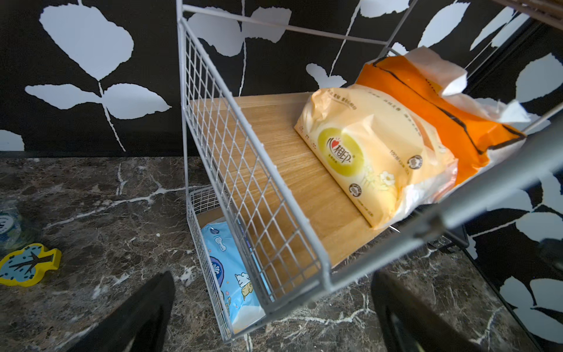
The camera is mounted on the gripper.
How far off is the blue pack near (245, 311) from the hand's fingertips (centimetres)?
The blue pack near (245, 311) sits 22.3 centimetres from the gripper's fingertips.
